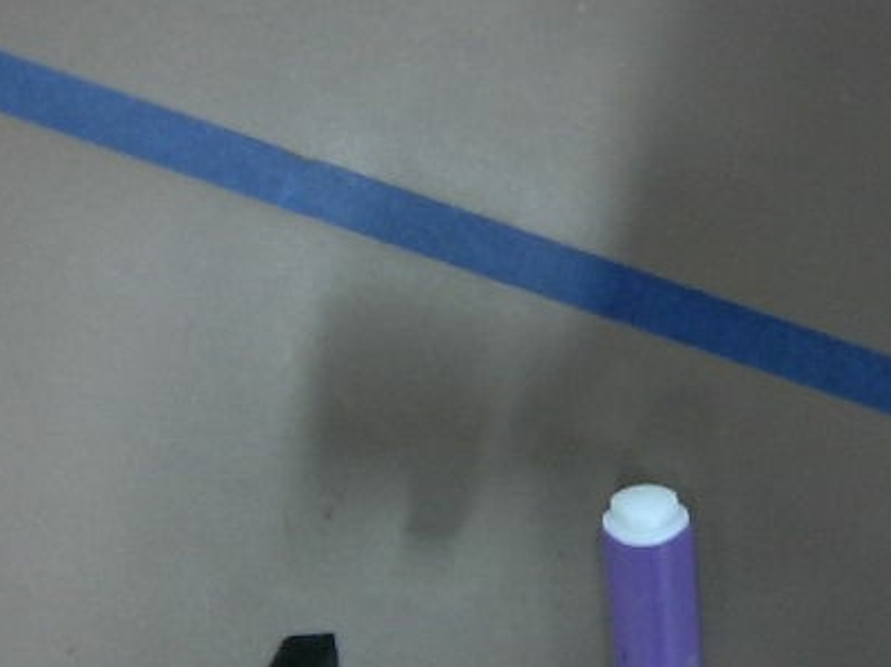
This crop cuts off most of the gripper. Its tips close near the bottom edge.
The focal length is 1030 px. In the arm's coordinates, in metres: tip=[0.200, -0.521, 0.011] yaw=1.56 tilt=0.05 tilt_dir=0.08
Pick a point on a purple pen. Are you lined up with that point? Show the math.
Purple pen: at (652, 577)
Where the gripper would land: (638, 597)
Gap right in the picture: about 0.002 m
Gap up in the picture: about 0.004 m
Picture right, in the arm's axes = (cos(yaw), sin(yaw)) = (cos(1.56), sin(1.56)) = (0.011, 1.000)
Picture up, in the arm's axes = (-sin(yaw), cos(yaw)) = (-1.000, 0.011)
Move = gap right * picture right + gap up * picture up = 0.002 * (0.011, 1.000) + 0.004 * (-1.000, 0.011) = (-0.004, 0.002) m
Goal = tip + move = (0.200, -0.521) + (-0.004, 0.002) = (0.196, -0.519) m
Distance to move = sqrt((-0.004)^2 + 0.002^2) = 0.004 m
Lined up (within 0.02 m)? 0.004 < 0.02, so yes
